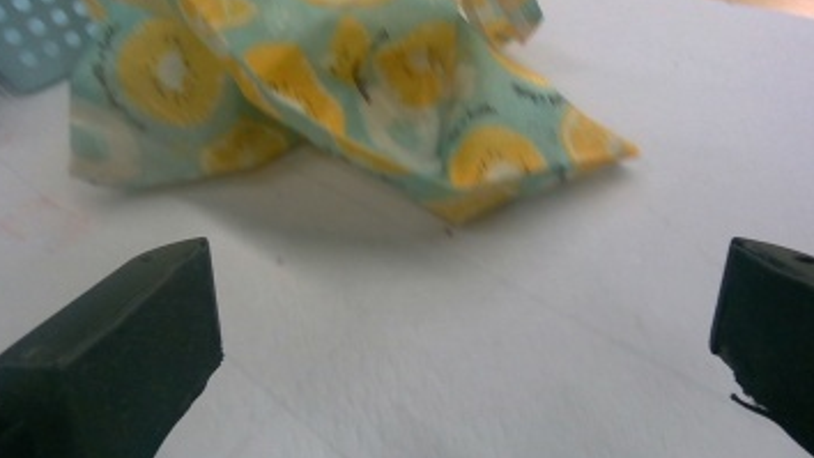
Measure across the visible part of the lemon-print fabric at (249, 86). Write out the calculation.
True size ~ 21.8 cm
Opposite edges: (72, 86), (550, 86)
Apparent size = 550 - 72 = 478 px
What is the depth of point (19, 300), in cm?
22.1
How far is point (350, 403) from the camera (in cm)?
17.8
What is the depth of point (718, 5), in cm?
35.2
